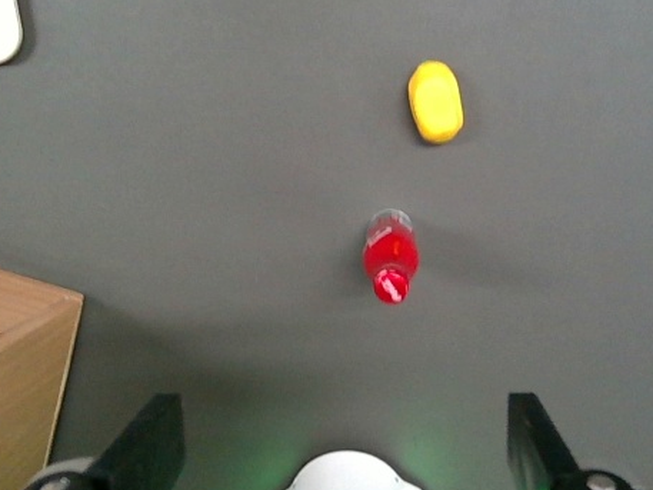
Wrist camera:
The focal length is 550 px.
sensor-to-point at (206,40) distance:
58 centimetres
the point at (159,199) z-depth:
63 centimetres
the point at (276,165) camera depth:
61 centimetres
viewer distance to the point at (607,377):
64 centimetres
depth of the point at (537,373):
64 centimetres
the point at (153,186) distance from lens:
63 centimetres
